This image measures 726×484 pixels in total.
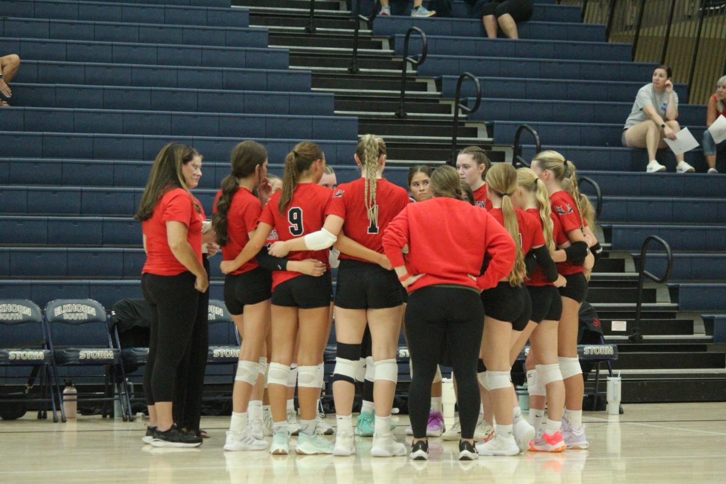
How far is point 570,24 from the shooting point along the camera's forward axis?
23328mm

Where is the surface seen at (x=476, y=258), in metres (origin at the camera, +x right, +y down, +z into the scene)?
(0.54, 0.08, 9.05)

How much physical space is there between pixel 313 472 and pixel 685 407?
6.85 meters

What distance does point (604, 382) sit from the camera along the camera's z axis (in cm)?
1573

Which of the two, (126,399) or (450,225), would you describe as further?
(126,399)

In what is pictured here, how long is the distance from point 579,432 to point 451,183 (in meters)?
1.90

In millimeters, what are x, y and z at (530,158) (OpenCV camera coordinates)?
(1645, -821, 18656)

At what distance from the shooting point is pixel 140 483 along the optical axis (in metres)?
8.01

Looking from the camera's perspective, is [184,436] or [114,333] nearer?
[184,436]

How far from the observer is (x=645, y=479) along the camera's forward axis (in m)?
8.41

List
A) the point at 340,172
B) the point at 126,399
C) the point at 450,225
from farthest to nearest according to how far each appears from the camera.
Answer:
the point at 340,172, the point at 126,399, the point at 450,225

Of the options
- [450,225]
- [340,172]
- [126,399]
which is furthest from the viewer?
[340,172]

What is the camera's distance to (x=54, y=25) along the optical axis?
64.3 feet

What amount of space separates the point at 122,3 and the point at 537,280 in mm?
11744

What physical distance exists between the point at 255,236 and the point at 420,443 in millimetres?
1363

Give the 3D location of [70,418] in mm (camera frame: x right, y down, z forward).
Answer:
(-2020, 1222, 13148)

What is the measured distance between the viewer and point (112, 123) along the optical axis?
17875 millimetres

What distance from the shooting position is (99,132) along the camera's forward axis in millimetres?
17891

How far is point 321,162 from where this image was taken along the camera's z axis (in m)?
9.65

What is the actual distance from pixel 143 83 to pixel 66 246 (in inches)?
132

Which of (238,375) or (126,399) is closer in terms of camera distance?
(238,375)

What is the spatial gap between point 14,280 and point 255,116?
4.12 metres

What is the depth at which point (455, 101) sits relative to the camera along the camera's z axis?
1822 cm
